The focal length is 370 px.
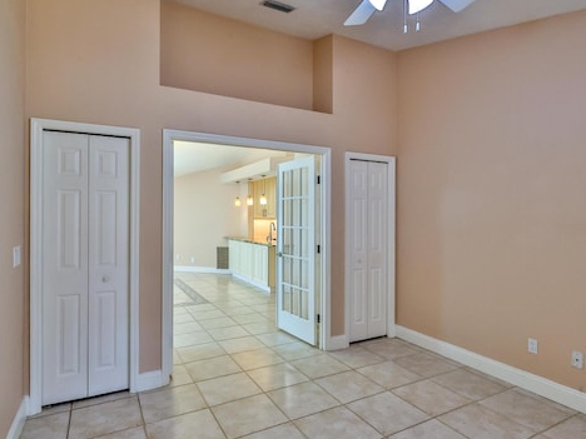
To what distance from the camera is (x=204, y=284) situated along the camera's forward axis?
313 inches

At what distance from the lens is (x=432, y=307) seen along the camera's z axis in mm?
4004

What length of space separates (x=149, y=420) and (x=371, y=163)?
3255mm

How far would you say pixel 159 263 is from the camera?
3.14 metres

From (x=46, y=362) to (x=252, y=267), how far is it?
521 centimetres

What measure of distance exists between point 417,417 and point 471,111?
277cm

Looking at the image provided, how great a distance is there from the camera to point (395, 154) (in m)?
4.37

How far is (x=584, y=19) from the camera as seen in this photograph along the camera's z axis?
282cm

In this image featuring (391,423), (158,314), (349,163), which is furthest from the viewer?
(349,163)

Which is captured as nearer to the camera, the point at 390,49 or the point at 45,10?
the point at 45,10

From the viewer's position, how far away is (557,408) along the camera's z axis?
2.84 metres

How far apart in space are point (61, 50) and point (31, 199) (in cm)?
113

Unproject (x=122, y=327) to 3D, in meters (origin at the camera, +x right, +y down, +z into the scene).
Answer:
(-1.39, 0.88, 3.03)

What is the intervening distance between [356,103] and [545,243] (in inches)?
90.6

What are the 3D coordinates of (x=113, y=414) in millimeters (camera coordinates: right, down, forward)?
(-1313, 1429, 2728)

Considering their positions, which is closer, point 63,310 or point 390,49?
point 63,310

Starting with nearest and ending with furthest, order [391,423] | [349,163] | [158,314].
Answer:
[391,423] < [158,314] < [349,163]

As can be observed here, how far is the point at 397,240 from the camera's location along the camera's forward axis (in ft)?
14.4

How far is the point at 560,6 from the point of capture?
112 inches

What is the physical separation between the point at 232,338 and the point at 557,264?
337 cm

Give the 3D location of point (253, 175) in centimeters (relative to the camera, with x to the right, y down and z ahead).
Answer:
(-84, -94, 795)

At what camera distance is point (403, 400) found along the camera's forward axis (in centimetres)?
294

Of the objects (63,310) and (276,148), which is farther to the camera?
(276,148)
